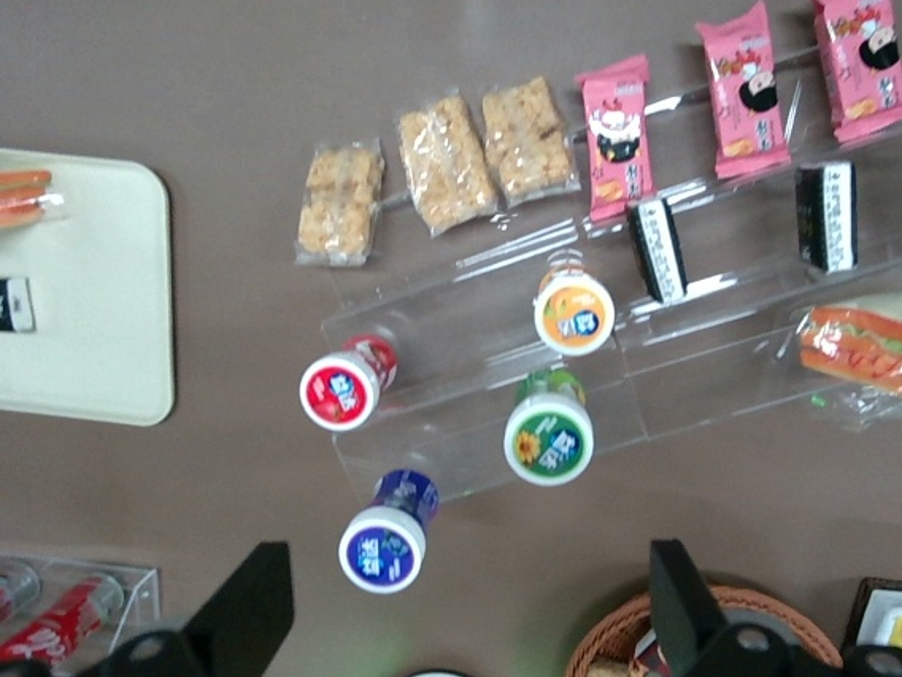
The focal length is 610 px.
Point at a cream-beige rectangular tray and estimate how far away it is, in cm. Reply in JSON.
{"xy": [97, 358], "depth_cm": 63.0}
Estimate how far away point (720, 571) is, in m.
0.64
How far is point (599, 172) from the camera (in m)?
0.50
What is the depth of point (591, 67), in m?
0.54
